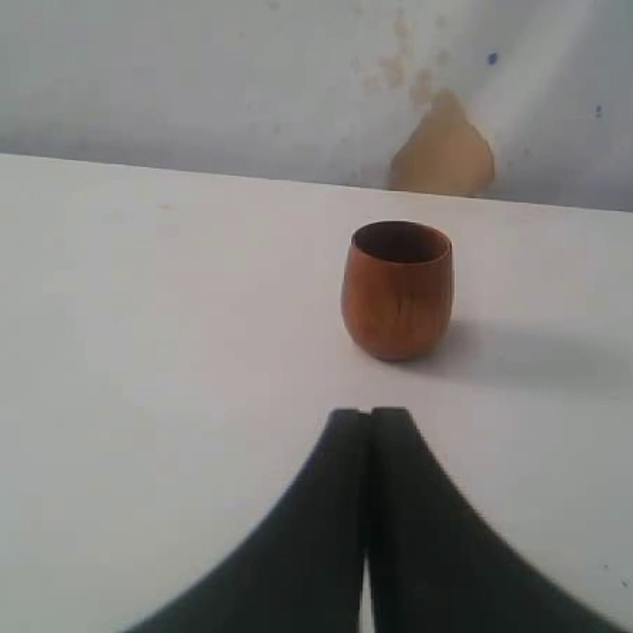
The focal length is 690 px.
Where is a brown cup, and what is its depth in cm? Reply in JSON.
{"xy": [398, 272], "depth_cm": 42.0}
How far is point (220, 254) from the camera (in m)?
0.59
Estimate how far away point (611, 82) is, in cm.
68.5
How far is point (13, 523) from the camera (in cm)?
32.8
